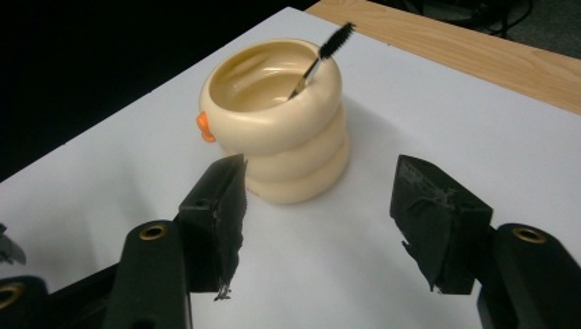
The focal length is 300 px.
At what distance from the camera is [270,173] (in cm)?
21.1

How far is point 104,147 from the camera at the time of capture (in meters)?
0.363

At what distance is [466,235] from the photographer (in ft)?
0.233

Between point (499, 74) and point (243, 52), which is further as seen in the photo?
point (499, 74)

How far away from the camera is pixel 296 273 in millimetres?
216

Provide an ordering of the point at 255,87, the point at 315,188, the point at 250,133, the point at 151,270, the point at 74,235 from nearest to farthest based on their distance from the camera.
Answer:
the point at 151,270
the point at 250,133
the point at 315,188
the point at 255,87
the point at 74,235

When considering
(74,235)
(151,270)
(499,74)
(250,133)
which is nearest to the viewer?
(151,270)

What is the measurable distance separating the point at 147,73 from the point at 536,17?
1593mm

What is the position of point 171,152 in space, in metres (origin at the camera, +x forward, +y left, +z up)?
(0.327, 0.130, 0.012)

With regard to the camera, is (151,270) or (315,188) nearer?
(151,270)

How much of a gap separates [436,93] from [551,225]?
0.146m

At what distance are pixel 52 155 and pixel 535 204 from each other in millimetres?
505

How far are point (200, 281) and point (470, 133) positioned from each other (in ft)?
0.837

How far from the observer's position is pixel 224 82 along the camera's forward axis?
0.754 ft

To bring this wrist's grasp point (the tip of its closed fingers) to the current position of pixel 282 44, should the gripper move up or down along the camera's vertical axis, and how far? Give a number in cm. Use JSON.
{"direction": "up", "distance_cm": 9.9}

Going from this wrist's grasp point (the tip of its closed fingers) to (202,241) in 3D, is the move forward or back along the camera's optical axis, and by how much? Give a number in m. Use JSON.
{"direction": "back", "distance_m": 0.041}

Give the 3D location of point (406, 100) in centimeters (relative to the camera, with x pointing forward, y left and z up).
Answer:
(29.2, -11.4, 6.2)

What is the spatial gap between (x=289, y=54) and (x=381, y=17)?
267mm

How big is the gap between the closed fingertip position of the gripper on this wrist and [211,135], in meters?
0.113

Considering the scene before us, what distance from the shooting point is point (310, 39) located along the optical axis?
0.400 metres

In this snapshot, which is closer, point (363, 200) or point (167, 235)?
point (167, 235)

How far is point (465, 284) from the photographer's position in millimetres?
75

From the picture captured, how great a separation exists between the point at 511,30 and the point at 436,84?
4.446ft

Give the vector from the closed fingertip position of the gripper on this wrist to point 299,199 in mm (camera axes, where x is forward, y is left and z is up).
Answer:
(124, 1, -21)

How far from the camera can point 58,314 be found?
2.35 inches

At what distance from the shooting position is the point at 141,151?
1.121 feet

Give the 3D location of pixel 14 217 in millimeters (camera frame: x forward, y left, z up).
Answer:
(326, 303, -59)
